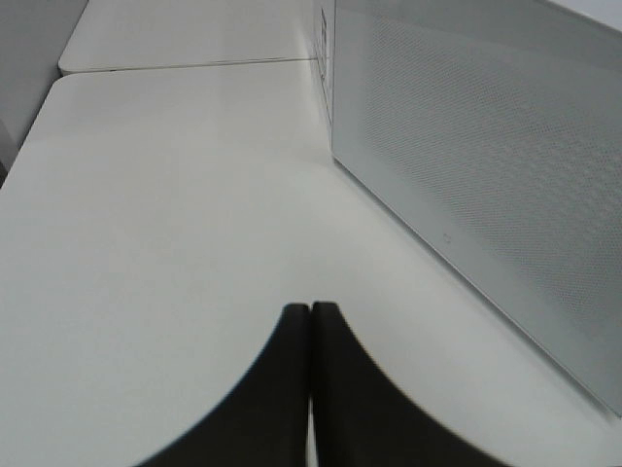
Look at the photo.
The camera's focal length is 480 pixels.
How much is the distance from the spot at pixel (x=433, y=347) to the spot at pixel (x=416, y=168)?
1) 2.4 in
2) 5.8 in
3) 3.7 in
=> 2) 5.8 in
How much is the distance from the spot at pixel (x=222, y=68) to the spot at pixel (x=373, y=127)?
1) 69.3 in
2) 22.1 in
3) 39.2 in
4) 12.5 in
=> 4) 12.5 in
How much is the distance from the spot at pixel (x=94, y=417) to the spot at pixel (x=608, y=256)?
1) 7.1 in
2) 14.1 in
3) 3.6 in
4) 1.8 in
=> 2) 14.1 in
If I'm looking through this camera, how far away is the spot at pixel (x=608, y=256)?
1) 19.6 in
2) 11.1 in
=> 2) 11.1 in
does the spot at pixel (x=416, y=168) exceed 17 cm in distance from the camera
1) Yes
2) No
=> 1) Yes
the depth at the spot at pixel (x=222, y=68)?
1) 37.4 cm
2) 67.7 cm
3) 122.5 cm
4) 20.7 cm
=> 2) 67.7 cm
